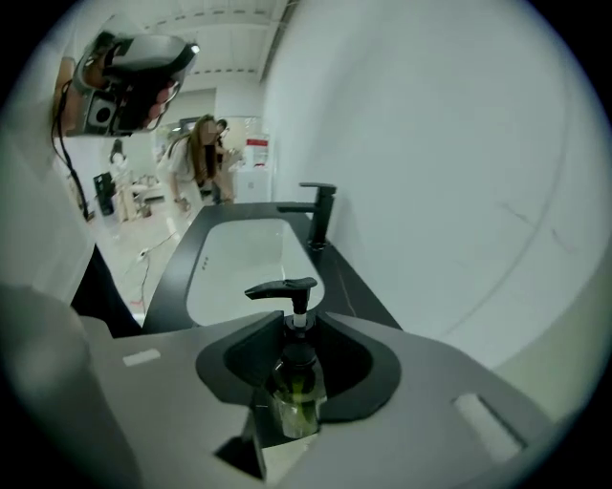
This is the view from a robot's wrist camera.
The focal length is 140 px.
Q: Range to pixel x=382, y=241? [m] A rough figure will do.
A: 0.28 m
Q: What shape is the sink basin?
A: It is a rectangle with rounded corners.
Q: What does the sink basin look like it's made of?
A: Glossy white ceramic, by the look of it
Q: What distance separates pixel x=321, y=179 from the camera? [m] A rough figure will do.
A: 0.49 m
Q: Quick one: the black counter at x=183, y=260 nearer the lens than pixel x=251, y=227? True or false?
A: true
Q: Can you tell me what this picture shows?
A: A fisheye view from a gripper shows its jaws around a clear bottle with a black pump top, in front of a white sink with a black faucet, with people in a bright room beyond.
